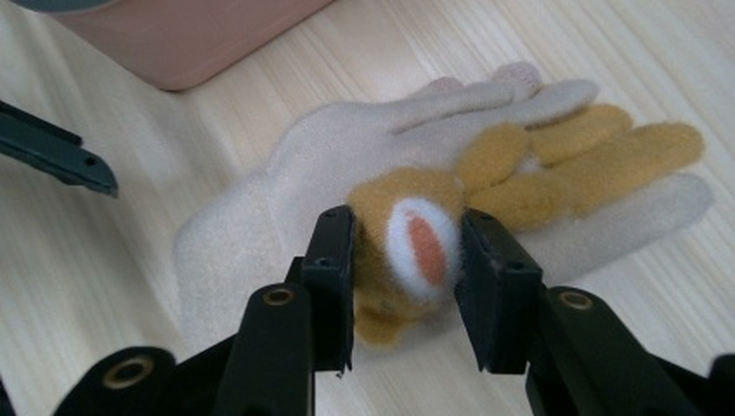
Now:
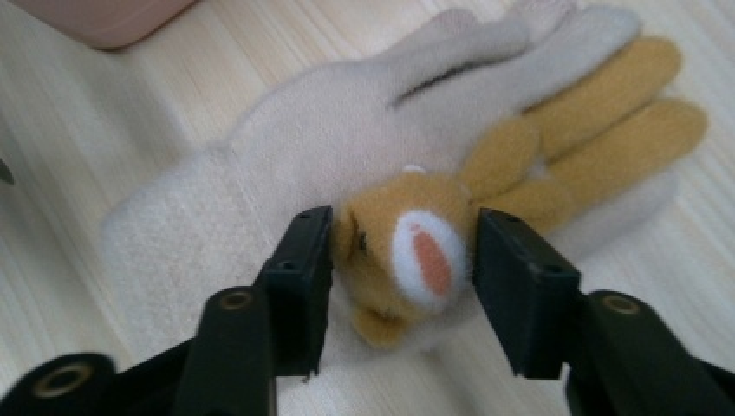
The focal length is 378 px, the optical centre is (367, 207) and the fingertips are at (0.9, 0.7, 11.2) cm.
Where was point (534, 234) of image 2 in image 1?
[504, 232]
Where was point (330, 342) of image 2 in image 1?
[355, 339]
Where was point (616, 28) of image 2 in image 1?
[579, 91]
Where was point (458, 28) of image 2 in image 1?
[449, 90]
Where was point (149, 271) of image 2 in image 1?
[200, 272]
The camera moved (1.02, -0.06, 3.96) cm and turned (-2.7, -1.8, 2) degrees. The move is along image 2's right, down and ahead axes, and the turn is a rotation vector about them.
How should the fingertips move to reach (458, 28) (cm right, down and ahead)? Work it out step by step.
In image 1: (449, 90)
Lens distortion: small
With the camera's turn undone = (449, 90) rotated by (2.7, 1.8, -2) degrees = (458, 66)
Disparity in y = 66 − 28 = 38 px
Pixels from centre = 66 − 207 = -141 px
Depth = (focal length × move down − pixels from centre × move ahead) / disparity = (378 × (-0.06) − (-141) × 3.96) / 38 = (-22.68 − (-558.36)) / 38 = 535.68 / 38 = 14.1 cm
Right of the camera = (x − centre x) × depth / focal length = (458 − 367) × 14.1 / 378 = 3.4 cm
Down from the camera = (y − centre y) × depth / focal length = (28 − 207) × 14.1 / 378 = -6.7 cm
From the fingertips = (right, down, depth) − fingertips = (3.4, -6.7, 14.1) − (0.9, 0.7, 11.2) = (2.5, -7.4, 2.9) cm
Would closing now pinch that exact spot? no
